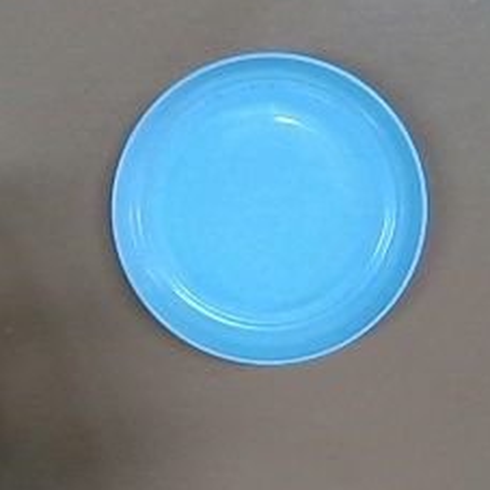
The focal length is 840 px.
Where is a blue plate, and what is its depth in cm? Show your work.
Location: (270, 182)
Endpoints: (113, 209), (426, 209)
Span in the image = 426 − 113 = 313 px
Real span ≈ 19.9 cm
Distance from the camera = focal length × real span ÷ span in the image = 840 × 19.9 ÷ 313 = 53.4 cm
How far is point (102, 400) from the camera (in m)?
0.580
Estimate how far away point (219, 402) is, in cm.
57.8
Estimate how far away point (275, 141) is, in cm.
53.5
